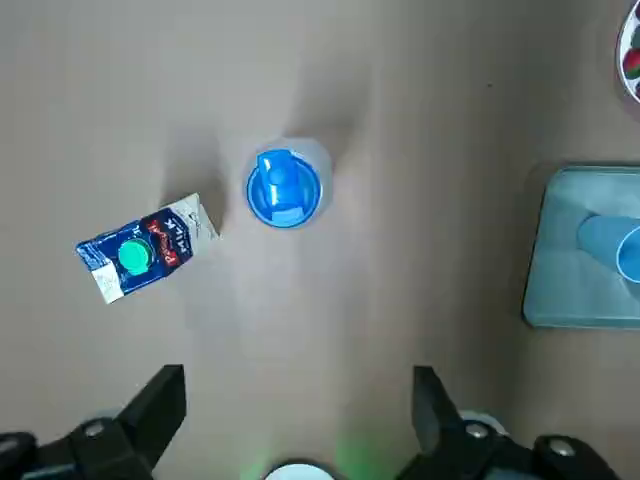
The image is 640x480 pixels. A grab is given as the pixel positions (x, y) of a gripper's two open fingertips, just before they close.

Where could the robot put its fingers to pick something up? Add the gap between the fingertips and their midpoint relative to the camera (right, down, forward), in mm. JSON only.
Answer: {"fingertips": [[114, 219], [150, 289]], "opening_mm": 86, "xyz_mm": [-209, 11, 427]}

